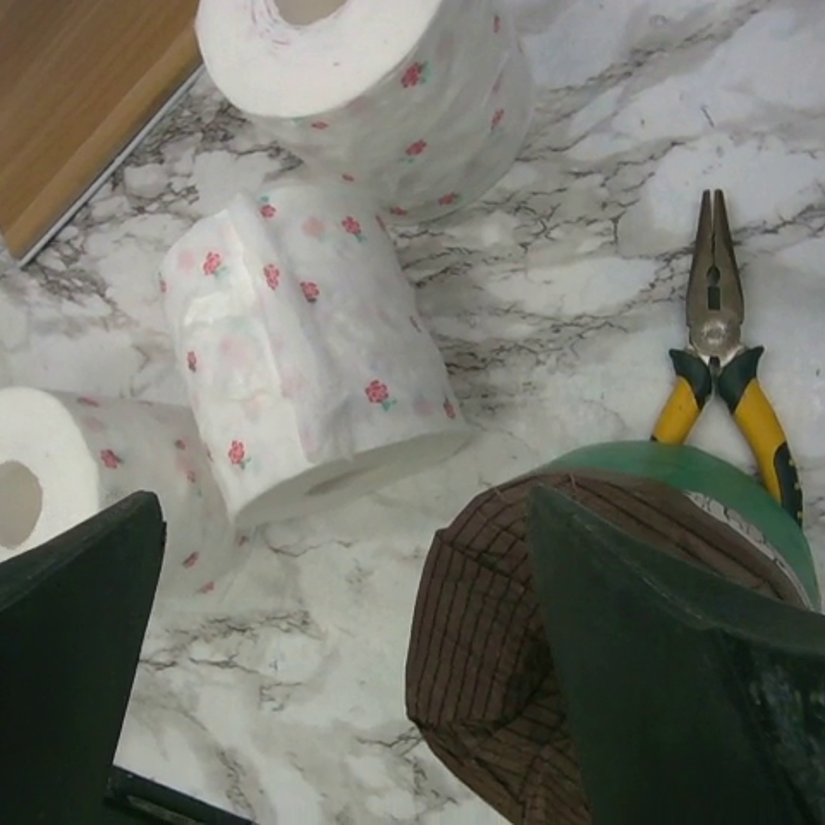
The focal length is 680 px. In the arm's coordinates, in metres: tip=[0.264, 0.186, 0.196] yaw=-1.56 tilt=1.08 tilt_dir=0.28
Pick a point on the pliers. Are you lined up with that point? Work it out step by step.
Pliers: at (714, 361)
Going straight down, the gripper lands at: (535, 507)
Gap right in the image ≈ 0.079 m
Gap up in the image ≈ 0.057 m
Image right, in the arm's axes = (cos(yaw), sin(yaw)) = (cos(-1.56), sin(-1.56)) = (0.011, -1.000)
Image up, in the arm's axes = (-sin(yaw), cos(yaw)) = (1.000, 0.011)
Move = gap right × image right + gap up × image up = 0.079 × (0.011, -1.000) + 0.057 × (1.000, 0.011) = (0.058, -0.078) m
New position = tip + move = (0.264, 0.186) + (0.058, -0.078) = (0.322, 0.108) m
Distance to move = √(0.058² + (-0.078)²) = 0.097 m
Lined up (within 0.02 m)? 0.097 ≥ 0.02, so no
